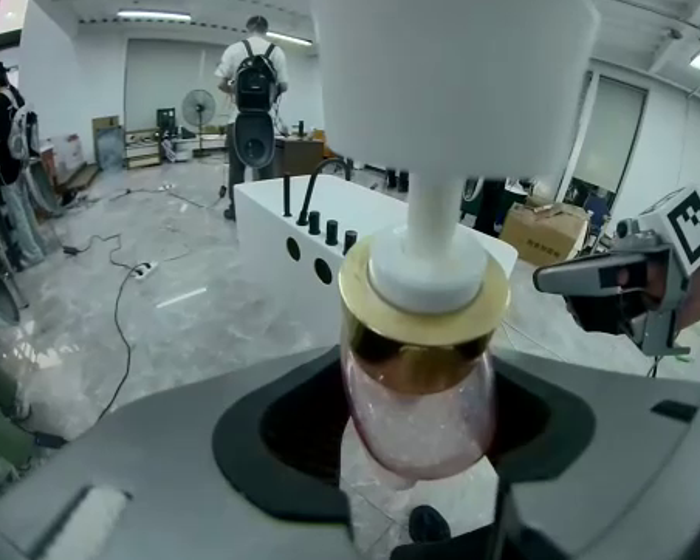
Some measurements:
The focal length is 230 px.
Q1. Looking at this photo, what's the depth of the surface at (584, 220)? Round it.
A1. about 142 centimetres

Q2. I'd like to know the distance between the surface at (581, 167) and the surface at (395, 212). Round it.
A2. about 334 centimetres

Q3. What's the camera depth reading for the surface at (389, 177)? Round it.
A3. about 374 centimetres

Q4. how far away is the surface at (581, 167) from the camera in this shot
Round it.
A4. about 207 centimetres

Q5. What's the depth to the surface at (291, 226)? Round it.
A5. about 97 centimetres

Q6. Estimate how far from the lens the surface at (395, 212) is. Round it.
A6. about 125 centimetres

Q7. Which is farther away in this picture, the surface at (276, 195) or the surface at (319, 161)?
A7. the surface at (319, 161)

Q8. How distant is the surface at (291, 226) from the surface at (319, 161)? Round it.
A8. about 168 centimetres

